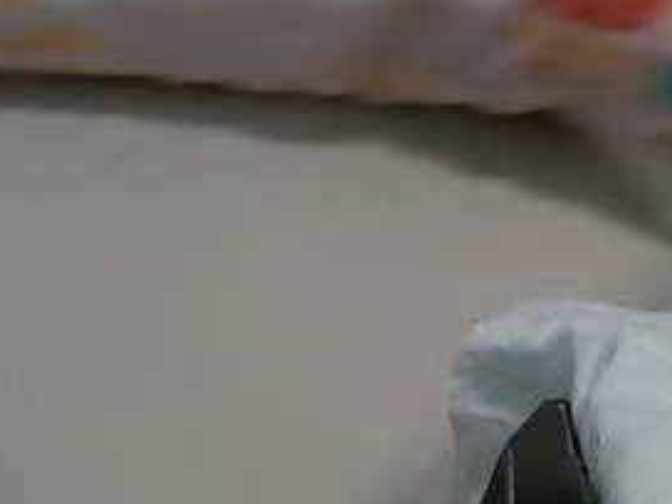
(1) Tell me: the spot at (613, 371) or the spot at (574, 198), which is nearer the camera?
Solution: the spot at (613, 371)
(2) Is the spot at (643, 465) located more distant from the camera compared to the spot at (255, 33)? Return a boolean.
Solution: false
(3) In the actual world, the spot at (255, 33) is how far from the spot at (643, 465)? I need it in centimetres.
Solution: 44.2 cm
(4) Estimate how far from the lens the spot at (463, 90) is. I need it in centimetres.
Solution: 49.5 cm
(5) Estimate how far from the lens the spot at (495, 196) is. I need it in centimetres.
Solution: 50.9 cm
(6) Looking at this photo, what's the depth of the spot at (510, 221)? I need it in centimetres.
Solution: 50.1 cm
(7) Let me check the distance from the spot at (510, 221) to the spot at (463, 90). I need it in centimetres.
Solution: 6.9 cm
